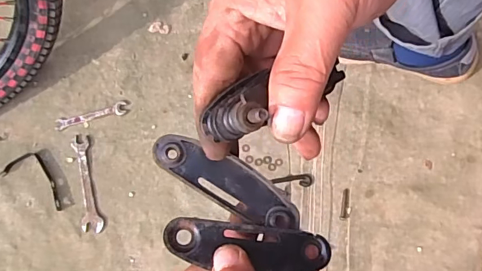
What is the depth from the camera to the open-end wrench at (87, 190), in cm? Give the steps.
Edges: (83, 135), (96, 233)
Physical size across the view ≈ 15.4 cm
Size in pixels = √((96 - 83)² + (233 - 135)²) = 99 px
Focal length ≈ 450 px
Distance from the camera = focal length · physical size / size in pixels = 450 · 15.4 / 99 = 70.0 cm
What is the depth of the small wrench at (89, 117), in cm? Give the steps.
Edges: (55, 127), (130, 104)
Physical size across the view ≈ 12.6 cm
Size in pixels = √((130 - 55)² + (127 - 104)²) = 78 px
Distance from the camera = focal length · physical size / size in pixels = 450 · 12.6 / 78 = 72.7 cm
